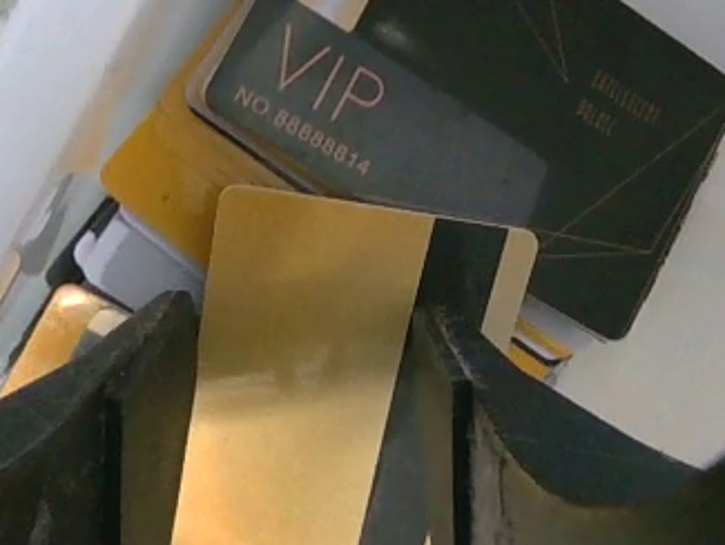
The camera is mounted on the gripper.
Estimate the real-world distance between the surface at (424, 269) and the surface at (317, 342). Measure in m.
Estimated: 0.022 meters.
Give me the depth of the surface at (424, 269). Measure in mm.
Depth: 146 millimeters.
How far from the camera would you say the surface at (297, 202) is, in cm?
Maybe 14.1 centimeters.
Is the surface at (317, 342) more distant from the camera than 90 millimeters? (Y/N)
Y
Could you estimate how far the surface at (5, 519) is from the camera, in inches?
About 2.8 inches.
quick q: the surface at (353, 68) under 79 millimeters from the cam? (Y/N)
N
